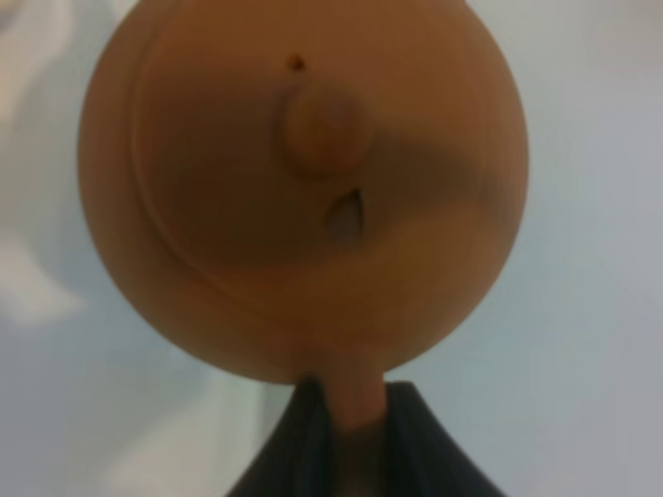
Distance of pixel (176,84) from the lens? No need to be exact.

Maybe 14 cm.

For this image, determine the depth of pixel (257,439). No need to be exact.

Around 34 cm.

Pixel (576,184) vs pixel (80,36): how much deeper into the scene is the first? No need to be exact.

Looks like 11 cm.

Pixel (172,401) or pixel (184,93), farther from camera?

Looks like pixel (172,401).

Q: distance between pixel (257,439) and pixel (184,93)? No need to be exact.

About 24 cm apart.

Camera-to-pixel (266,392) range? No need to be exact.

About 34 cm.

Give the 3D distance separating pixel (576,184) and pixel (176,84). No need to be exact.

Estimated: 24 cm.

